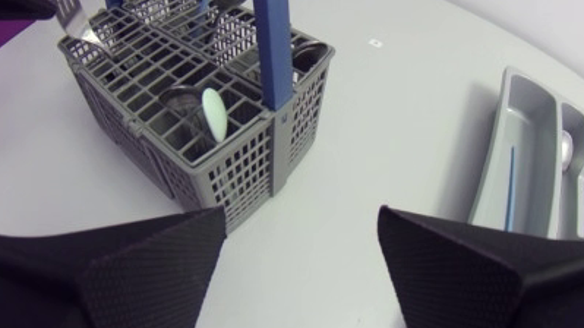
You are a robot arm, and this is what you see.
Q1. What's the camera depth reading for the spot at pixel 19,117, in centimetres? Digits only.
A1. 34.1

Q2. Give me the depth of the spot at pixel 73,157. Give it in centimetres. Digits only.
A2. 31.6

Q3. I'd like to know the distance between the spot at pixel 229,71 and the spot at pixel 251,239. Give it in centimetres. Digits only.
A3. 14.3

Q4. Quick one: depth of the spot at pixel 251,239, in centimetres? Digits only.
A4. 28.3

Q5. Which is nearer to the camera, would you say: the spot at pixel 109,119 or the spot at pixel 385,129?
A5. spot at pixel 109,119

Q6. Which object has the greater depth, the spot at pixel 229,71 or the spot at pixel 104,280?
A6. spot at pixel 229,71

